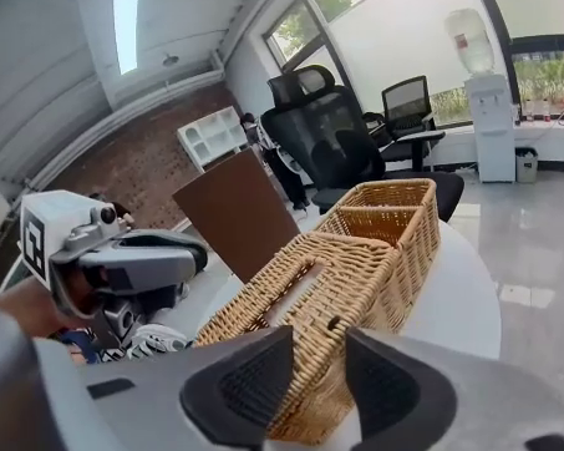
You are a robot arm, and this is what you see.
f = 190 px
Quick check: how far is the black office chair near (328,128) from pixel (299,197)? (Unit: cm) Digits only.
176.5
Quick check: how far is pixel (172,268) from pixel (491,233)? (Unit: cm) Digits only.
145.7
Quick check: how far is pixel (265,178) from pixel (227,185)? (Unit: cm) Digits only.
7.2
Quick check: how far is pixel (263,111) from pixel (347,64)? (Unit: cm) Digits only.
161.6
